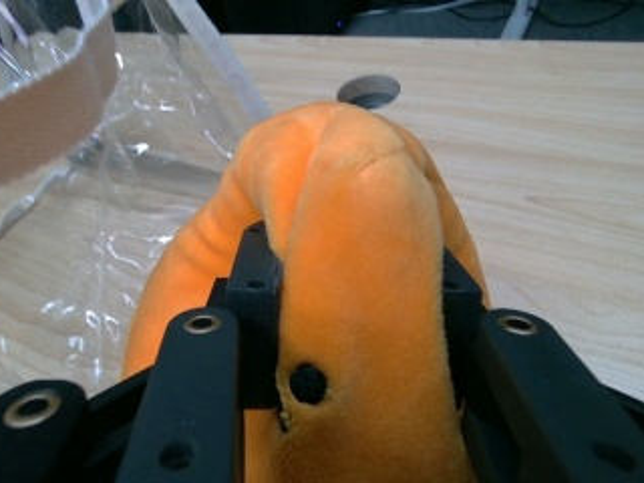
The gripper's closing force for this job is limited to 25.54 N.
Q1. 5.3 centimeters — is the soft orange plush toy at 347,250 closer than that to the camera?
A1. No.

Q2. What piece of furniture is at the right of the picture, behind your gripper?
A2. Table

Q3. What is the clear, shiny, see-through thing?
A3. A clear plastic bag

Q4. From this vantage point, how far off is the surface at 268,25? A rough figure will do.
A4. About 142 centimeters.

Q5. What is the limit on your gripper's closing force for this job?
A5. The closing force is limited to 25.54 N.

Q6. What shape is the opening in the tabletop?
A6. Round

